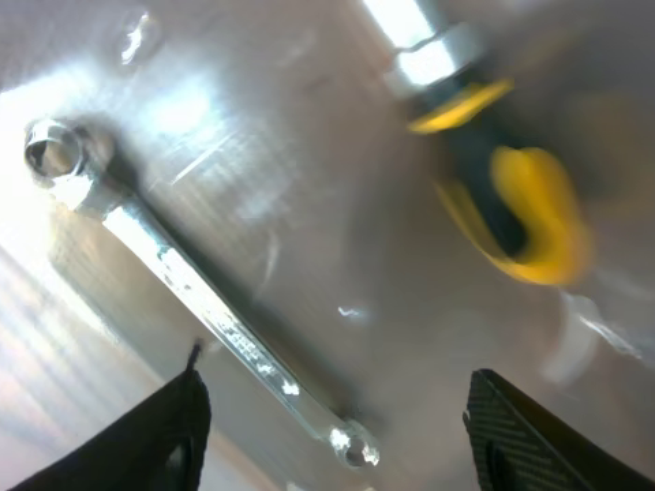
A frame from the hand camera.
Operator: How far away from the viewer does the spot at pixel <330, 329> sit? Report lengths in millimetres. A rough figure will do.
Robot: That's 176 mm.
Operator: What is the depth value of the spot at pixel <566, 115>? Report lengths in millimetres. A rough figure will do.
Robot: About 159 mm.
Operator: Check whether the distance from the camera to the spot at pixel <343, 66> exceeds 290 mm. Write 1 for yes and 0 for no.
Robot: 0
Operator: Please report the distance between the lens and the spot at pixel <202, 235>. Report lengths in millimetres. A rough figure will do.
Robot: Depth: 161 mm.
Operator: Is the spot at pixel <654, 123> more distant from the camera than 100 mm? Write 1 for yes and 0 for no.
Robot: 1
